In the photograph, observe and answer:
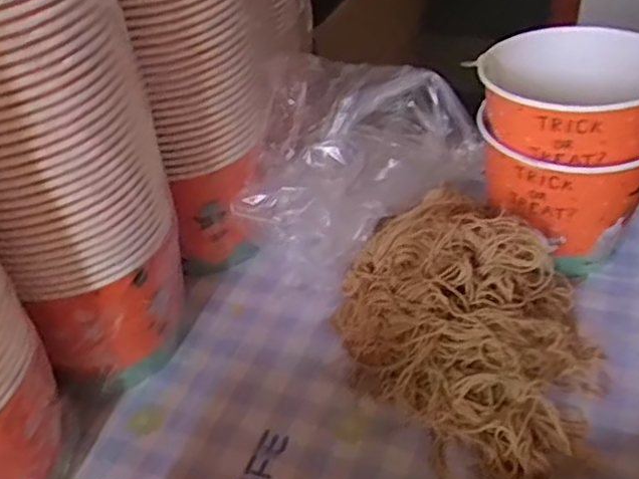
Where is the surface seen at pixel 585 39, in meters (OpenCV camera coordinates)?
(0.267, -0.201, 0.683)

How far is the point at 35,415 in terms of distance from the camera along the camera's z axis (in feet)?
1.573

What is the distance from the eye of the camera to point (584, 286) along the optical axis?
2.145 feet

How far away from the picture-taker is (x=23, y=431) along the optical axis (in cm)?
46.0

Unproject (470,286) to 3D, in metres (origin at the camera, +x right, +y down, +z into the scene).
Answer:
(0.125, 0.039, 0.554)

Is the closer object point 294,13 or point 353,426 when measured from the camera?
point 353,426

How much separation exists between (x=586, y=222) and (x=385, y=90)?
0.240m

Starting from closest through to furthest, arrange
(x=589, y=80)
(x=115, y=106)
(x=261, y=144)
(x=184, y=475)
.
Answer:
(x=115, y=106) < (x=184, y=475) < (x=261, y=144) < (x=589, y=80)

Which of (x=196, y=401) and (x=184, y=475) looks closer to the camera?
(x=184, y=475)

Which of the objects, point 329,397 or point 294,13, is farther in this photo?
point 294,13

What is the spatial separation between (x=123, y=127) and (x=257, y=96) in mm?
191

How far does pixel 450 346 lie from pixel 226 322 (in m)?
0.227

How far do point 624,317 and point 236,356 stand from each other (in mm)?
356

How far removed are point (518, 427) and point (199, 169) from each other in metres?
0.342

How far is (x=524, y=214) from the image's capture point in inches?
24.79

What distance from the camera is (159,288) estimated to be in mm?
564

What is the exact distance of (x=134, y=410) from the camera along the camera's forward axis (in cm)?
56.9

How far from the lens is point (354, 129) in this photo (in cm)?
70.1

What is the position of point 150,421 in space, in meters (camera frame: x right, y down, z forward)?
(-0.142, 0.153, 0.560)

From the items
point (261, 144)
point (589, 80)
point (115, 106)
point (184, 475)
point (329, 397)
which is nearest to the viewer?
point (115, 106)

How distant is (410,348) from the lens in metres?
0.546

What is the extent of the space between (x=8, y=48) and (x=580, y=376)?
0.486 m

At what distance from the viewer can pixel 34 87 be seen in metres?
0.404
